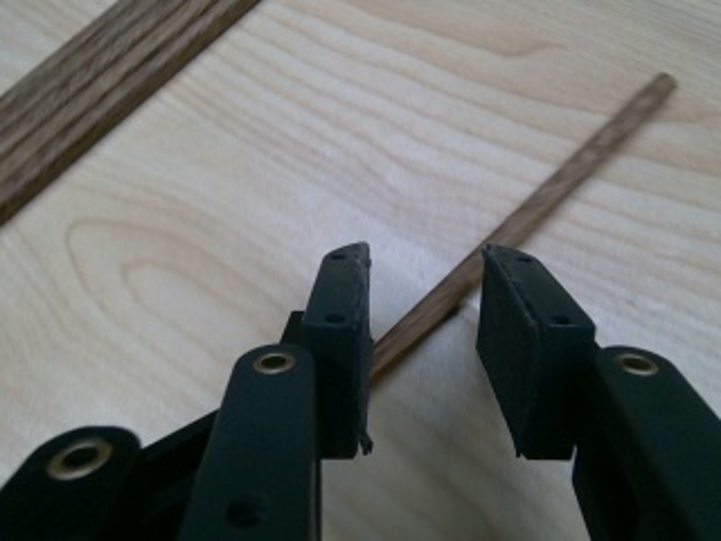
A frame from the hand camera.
> What is the depth value of the strip near x=55, y=111?
Options: 0.144 m | 0.204 m
0.144 m
> What is the depth value of point x=136, y=253?
Options: 0.126 m | 0.078 m | 0.048 m
0.126 m
> What is the depth value of point x=431, y=82?
Options: 0.146 m | 0.257 m
0.146 m
